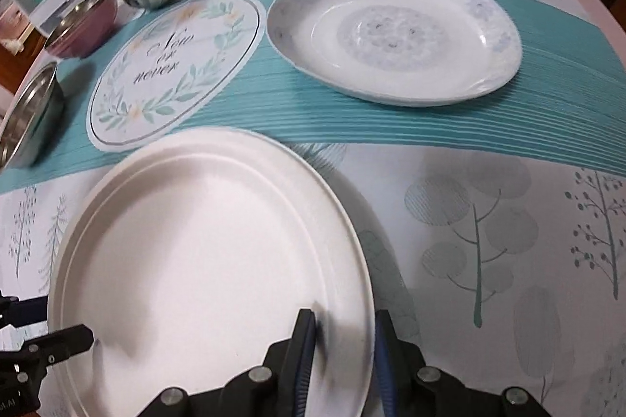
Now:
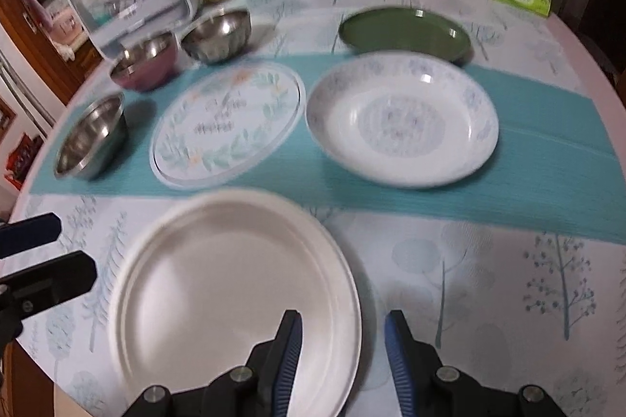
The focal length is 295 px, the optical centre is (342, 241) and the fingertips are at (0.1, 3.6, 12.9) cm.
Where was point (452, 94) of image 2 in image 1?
[453, 3]
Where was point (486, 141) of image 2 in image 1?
[507, 54]
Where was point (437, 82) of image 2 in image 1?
out of view
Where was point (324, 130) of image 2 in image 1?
[293, 46]
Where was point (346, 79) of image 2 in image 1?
out of view
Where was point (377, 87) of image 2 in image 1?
out of view
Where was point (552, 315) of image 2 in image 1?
[601, 270]
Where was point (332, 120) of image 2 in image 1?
[303, 35]
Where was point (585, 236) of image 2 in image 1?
[622, 174]
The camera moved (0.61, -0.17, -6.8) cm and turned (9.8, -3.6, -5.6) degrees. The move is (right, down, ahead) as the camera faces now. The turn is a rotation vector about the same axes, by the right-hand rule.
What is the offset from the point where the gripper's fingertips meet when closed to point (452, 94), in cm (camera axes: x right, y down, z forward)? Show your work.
In image 1: (453, 3)
Lens distortion: too large to triangulate
Depth ~ 26.0 cm
Right of the camera ~ 11.3 cm
Down from the camera ~ -15.1 cm
Offset = (right, down, depth) - fingertips = (11.3, -15.1, 26.0) - (0.1, 3.6, 12.9) = (11.2, -18.7, 13.1) cm
Is that point where the fingertips would close? no
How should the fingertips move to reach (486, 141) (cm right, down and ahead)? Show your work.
In image 1: (507, 54)
Lens distortion: too large to triangulate
Depth ~ 22.5 cm
Right of the camera ~ 12.6 cm
Down from the camera ~ -8.8 cm
Offset = (right, down, depth) - fingertips = (12.6, -8.8, 22.5) - (0.1, 3.6, 12.9) = (12.5, -12.4, 9.6) cm
Is that point where the fingertips would close? no
